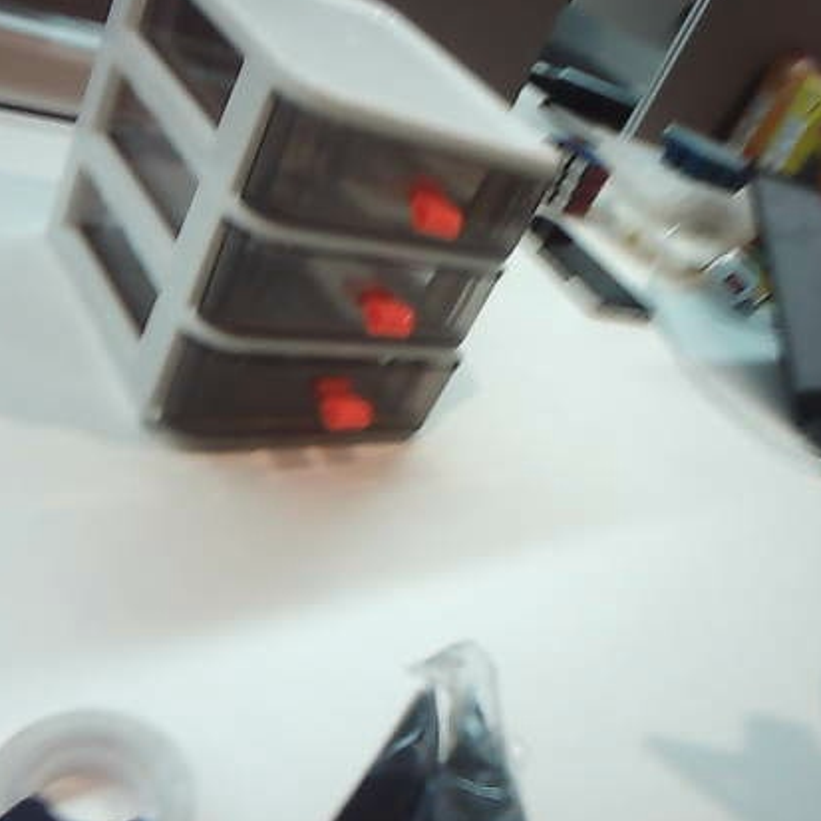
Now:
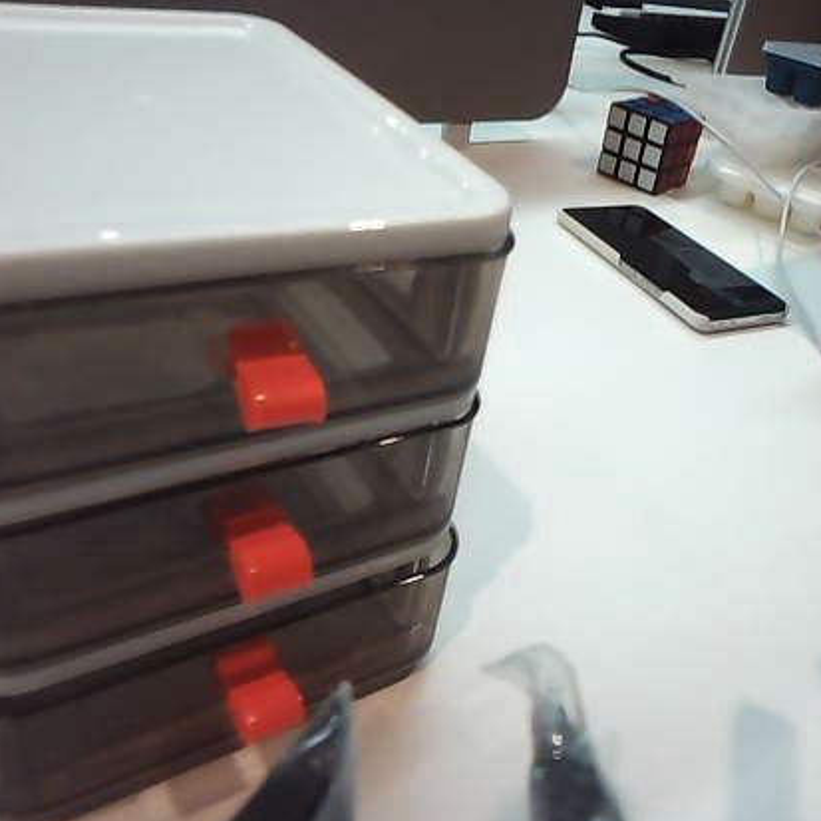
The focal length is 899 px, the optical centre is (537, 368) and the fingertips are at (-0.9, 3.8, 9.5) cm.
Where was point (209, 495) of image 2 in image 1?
[354, 274]
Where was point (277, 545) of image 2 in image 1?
[394, 310]
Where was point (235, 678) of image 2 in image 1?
[329, 393]
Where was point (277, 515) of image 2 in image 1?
[393, 294]
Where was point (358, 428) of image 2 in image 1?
[447, 260]
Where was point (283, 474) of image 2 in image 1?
[399, 273]
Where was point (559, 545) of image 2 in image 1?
[495, 403]
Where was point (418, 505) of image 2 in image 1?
[452, 324]
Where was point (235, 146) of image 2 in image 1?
[413, 81]
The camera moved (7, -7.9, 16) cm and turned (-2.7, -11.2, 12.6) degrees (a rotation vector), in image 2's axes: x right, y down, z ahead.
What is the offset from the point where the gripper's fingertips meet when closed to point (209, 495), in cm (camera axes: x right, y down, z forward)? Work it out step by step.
In image 1: (354, 274)
Lens distortion: small
With the camera's turn undone = (354, 274) rotated by (2.7, 11.2, -12.6) degrees = (510, 256)
Parallax in x = 510 - 209 = 301 px
Pixels from centre = 510 - 537 = -27 px
Depth = (focal length · move right - pixels from centre · move ahead) / parallax = (899 · 7 - (-27) · 16) / 301 = (6293 - (-432)) / 301 = 6725 / 301 = 22.3 cm
Right of the camera = (x - centre x) · depth / focal length = (209 - 537) · 22.3 / 899 = -8.1 cm
Down from the camera = (y - centre y) · depth / focal length = (495 - 368) · 22.3 / 899 = 3.2 cm
From the fingertips = (right, down, depth) - fingertips = (-8.1, 3.2, 22.3) - (-0.9, 3.8, 9.5) = (-7.2, -0.6, 12.8) cm
Between the fingers? no
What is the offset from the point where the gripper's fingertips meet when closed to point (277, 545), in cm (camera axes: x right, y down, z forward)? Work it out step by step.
In image 1: (394, 310)
Lens distortion: small
With the camera's turn undone = (394, 310) rotated by (2.7, 11.2, -12.6) degrees = (556, 282)
Parallax in x = 556 - 277 = 279 px
Pixels from centre = 556 - 537 = 19 px
Depth = (focal length · move right - pixels from centre · move ahead) / parallax = (899 · 7 - 19 · 16) / 279 = (6293 - 304) / 279 = 5989 / 279 = 21.5 cm
Right of the camera = (x - centre x) · depth / focal length = (277 - 537) · 21.5 / 899 = -6.2 cm
Down from the camera = (y - centre y) · depth / focal length = (545 - 368) · 21.5 / 899 = 4.2 cm
From the fingertips = (right, down, depth) - fingertips = (-6.2, 4.2, 21.5) - (-0.9, 3.8, 9.5) = (-5.3, 0.4, 12.0) cm
Between the fingers? no
